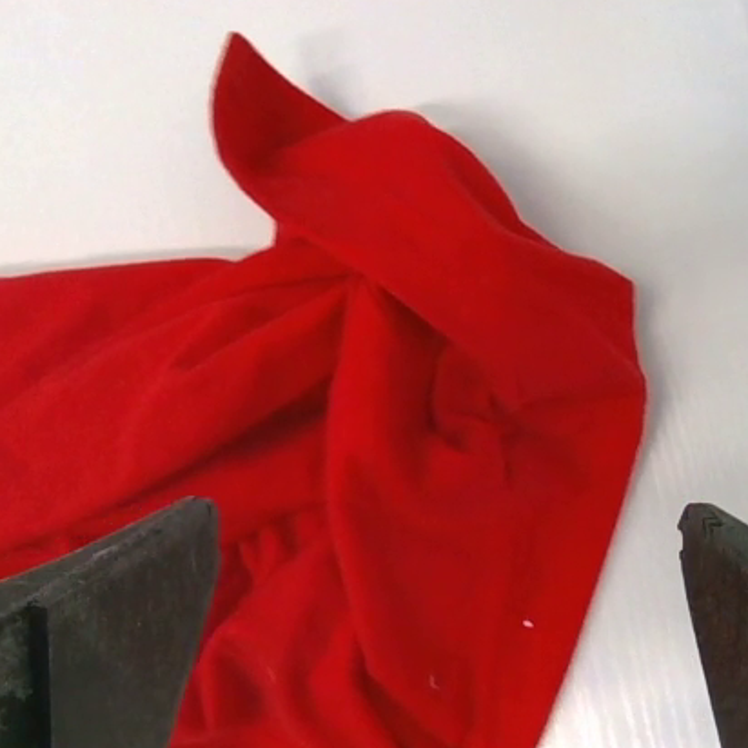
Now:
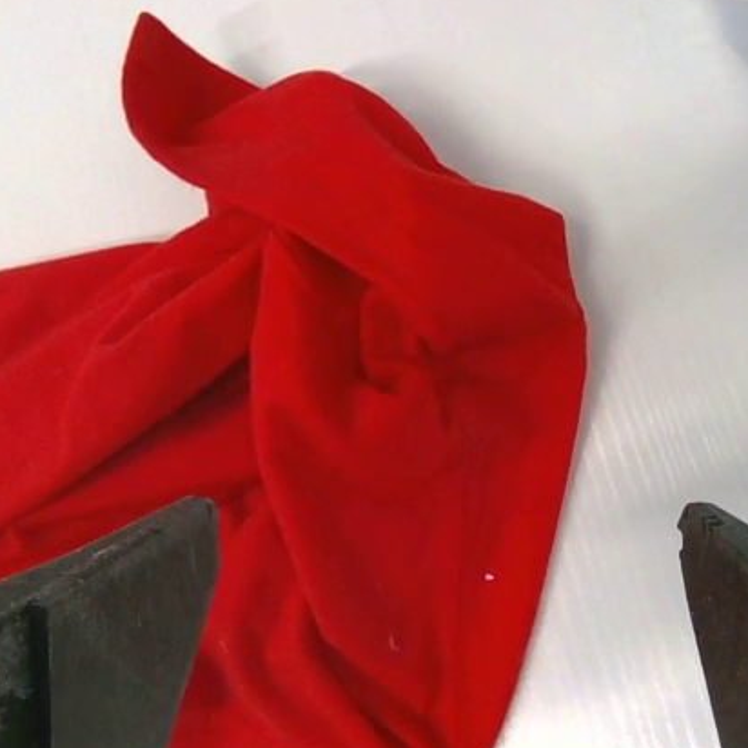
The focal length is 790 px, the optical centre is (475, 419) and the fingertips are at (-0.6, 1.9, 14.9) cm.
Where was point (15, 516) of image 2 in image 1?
[70, 524]
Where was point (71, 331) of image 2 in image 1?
[136, 344]
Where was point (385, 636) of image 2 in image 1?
[427, 675]
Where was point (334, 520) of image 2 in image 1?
[392, 563]
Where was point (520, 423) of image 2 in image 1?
[573, 480]
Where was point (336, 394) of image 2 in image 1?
[405, 444]
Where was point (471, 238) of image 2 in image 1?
[553, 307]
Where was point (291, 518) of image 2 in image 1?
[351, 558]
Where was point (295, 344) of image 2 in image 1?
[374, 395]
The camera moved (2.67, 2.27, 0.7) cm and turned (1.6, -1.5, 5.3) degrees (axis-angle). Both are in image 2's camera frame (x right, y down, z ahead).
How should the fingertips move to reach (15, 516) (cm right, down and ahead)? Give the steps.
In image 1: (70, 524)
Lens distortion: small
Corrected for the turn = (70, 524) rotated by (-1.6, 1.5, -5.3) degrees = (106, 581)
Parallax in x = 106 - 15 = 91 px
Pixels from centre = 106 - 475 = -369 px
Depth = (focal length * move right - pixels from centre * move ahead) / parallax = (790 * 2.67 - (-369) * 0.7) / 91 = (2109.3 - (-258.3)) / 91 = 2367.6 / 91 = 26.0 cm
Right of the camera: about -15.3 cm
Down from the camera: about 3.2 cm
Offset = (right, down, depth) - fingertips = (-15.3, 3.2, 26.0) - (-0.6, 1.9, 14.9) = (-14.7, 1.3, 11.1) cm
Between the fingers? no
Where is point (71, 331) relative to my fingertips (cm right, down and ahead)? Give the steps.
In image 1: (136, 344)
Lens distortion: small
Corrected for the turn = (136, 344) rotated by (-1.6, 1.5, -5.3) degrees = (156, 397)
Parallax in x = 156 - 71 = 85 px
Pixels from centre = 156 - 475 = -319 px
Depth = (focal length * move right - pixels from centre * move ahead) / parallax = (790 * 2.67 - (-319) * 0.7) / 85 = (2109.3 - (-223.3)) / 85 = 2332.6 / 85 = 27.4 cm
Right of the camera = (x - centre x) * depth / focal length = (71 - 475) * 27.4 / 790 = -14.0 cm
Down from the camera = (y - centre y) * depth / focal length = (331 - 419) * 27.4 / 790 = -3.1 cm
Offset = (right, down, depth) - fingertips = (-14.0, -3.1, 27.4) - (-0.6, 1.9, 14.9) = (-13.4, -5.0, 12.5) cm
Between the fingers? no
